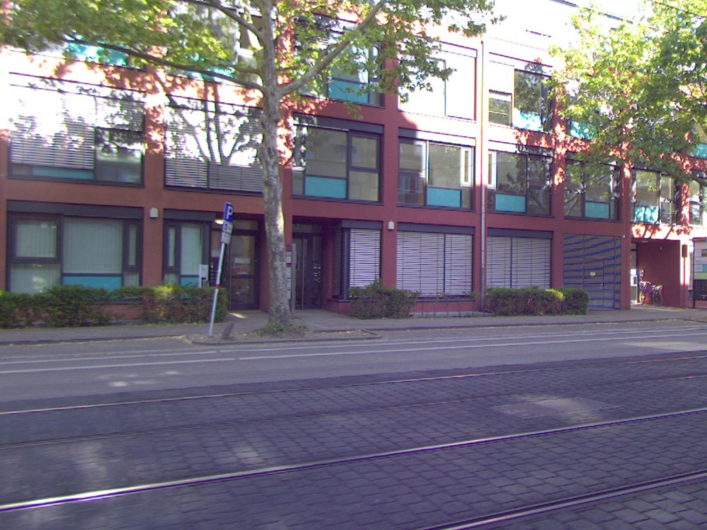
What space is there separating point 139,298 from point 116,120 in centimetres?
505

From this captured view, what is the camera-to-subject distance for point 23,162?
60.6ft

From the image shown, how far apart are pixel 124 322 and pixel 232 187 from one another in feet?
18.0

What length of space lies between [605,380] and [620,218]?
20.9 meters

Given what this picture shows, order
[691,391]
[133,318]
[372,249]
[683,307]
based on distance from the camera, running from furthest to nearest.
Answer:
[683,307] > [372,249] > [133,318] > [691,391]

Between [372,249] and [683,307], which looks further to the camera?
[683,307]

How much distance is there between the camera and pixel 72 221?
1890 cm

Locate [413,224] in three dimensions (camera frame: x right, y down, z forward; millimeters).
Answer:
(2181, -1384, 22571)

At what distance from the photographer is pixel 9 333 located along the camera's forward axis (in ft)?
47.4

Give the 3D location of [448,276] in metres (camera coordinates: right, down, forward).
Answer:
(3.51, 0.43, 23.14)

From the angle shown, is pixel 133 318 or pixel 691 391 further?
pixel 133 318

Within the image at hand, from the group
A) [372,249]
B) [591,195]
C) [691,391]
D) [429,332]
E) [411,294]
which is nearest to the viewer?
[691,391]

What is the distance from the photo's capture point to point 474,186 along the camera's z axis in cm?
2341

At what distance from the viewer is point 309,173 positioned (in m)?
21.2

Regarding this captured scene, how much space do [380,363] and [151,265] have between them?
11.4 m

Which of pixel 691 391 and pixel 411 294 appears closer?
pixel 691 391

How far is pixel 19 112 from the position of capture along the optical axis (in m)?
18.2

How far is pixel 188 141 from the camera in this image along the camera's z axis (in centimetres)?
1979

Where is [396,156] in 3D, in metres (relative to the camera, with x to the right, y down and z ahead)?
(1.56, -3.68, 22.40)

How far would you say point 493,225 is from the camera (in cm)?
2364

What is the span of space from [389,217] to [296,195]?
329cm

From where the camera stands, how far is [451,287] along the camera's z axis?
913 inches

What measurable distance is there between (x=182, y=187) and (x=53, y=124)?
11.6 ft
